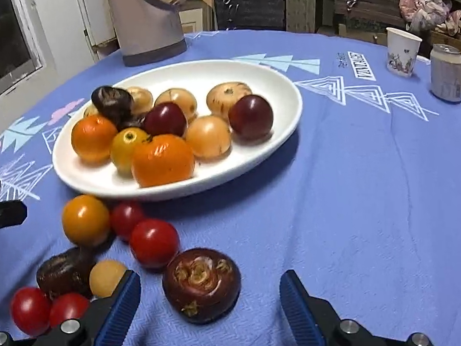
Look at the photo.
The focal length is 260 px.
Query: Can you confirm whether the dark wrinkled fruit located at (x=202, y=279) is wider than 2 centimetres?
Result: yes
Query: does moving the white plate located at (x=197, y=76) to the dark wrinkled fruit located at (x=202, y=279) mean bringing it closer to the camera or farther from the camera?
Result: closer
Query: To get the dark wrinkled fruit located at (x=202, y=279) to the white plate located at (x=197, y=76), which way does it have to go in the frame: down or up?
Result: up
